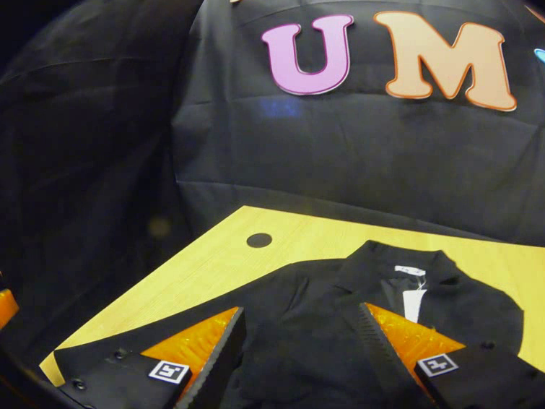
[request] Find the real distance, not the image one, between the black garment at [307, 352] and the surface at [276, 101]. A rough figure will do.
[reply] Looks like 0.73 m.
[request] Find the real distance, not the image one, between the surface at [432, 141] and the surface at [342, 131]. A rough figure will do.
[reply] Looks like 0.25 m.
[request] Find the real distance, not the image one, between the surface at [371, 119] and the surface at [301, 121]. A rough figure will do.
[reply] Looks like 0.21 m.
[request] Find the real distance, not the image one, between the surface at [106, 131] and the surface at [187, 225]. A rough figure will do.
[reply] Looks like 0.64 m.
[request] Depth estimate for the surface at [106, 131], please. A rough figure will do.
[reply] Looks like 0.64 m.
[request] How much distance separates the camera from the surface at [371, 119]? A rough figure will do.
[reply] Maybe 0.56 m.
